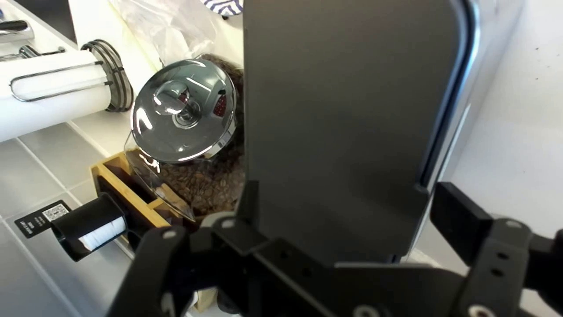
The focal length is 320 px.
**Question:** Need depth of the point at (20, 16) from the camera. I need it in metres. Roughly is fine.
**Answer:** Estimated at 0.95 m.

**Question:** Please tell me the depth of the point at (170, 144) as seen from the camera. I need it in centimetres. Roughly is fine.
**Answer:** Roughly 36 cm.

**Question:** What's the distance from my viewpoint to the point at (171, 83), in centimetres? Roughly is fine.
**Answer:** 37 cm or so.

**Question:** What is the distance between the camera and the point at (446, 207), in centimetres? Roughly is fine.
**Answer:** It's roughly 14 cm from the lens.

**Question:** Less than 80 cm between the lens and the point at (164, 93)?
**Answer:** yes

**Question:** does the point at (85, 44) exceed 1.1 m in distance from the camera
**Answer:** no

